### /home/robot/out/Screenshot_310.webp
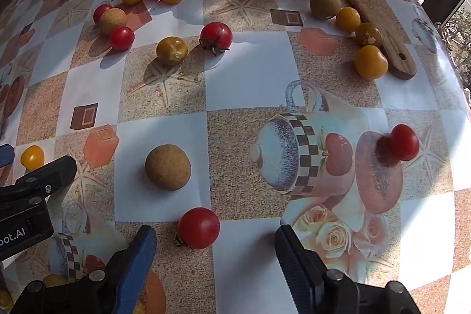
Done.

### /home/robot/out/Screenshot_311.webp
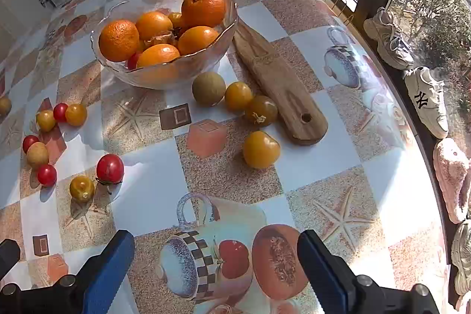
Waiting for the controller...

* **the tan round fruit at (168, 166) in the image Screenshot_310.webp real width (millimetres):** 26
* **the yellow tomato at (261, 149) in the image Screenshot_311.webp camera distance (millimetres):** 142
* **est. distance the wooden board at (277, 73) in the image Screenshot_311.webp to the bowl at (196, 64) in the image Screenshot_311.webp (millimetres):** 66
